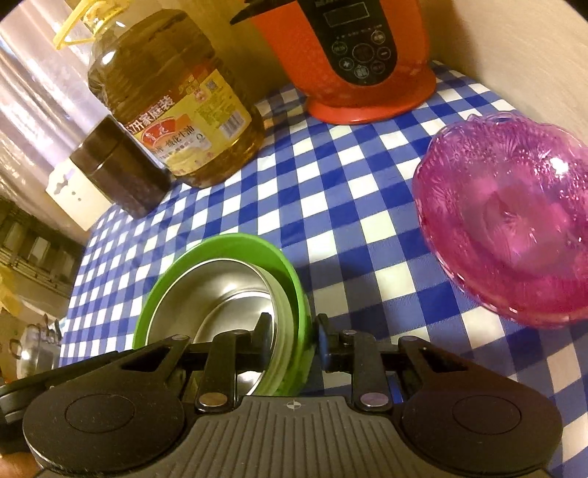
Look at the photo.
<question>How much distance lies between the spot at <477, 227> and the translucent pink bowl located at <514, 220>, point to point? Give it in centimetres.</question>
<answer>3.9 cm</answer>
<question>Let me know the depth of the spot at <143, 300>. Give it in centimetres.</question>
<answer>33.5 cm</answer>
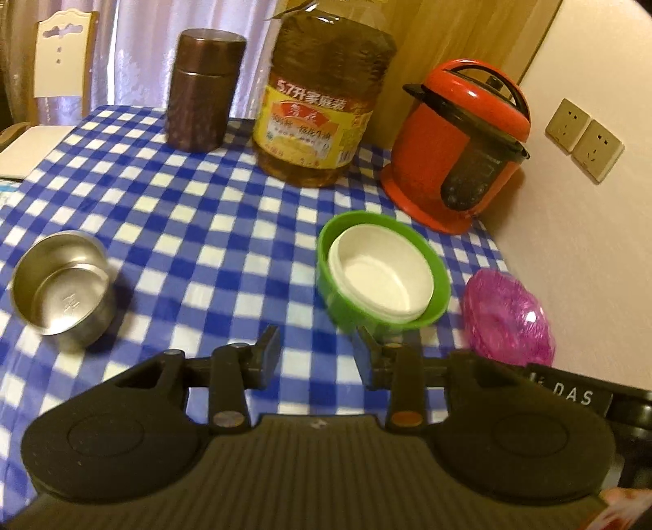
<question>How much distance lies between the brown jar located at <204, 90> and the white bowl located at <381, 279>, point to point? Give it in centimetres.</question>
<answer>36.8 cm</answer>
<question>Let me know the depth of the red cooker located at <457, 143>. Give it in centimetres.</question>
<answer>38.0 cm</answer>
